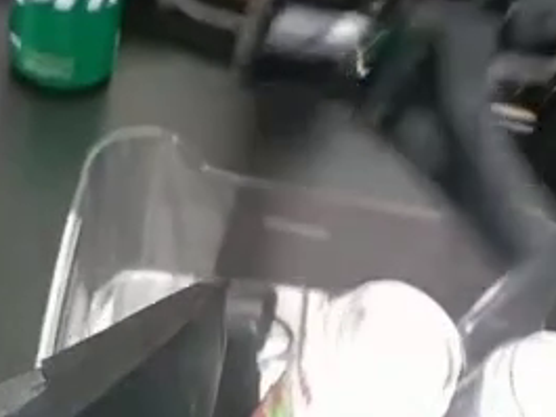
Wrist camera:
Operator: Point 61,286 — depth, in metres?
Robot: 0.272m
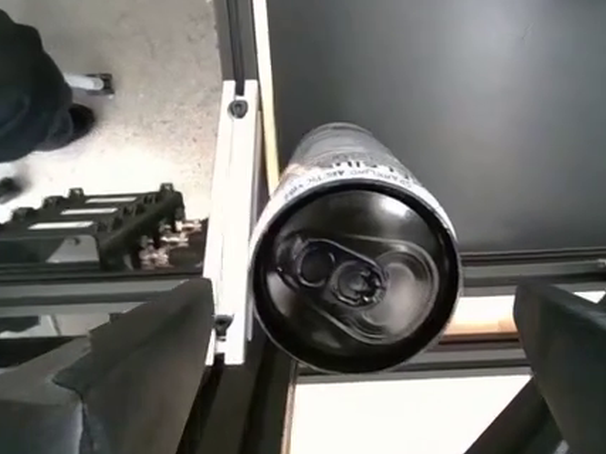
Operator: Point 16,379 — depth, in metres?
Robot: 0.062m
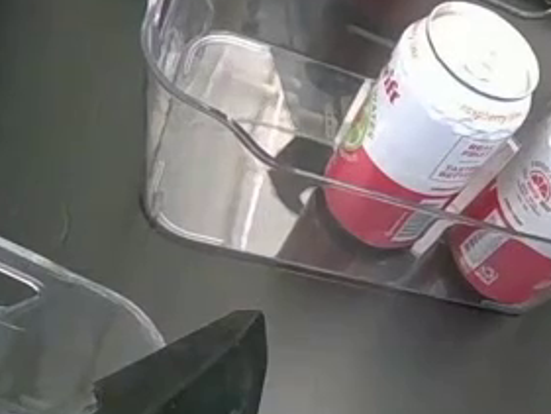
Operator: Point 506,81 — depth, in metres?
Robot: 0.253m
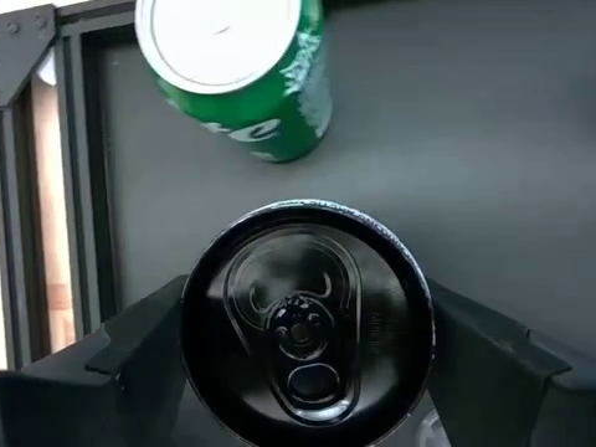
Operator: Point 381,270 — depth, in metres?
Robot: 0.089m
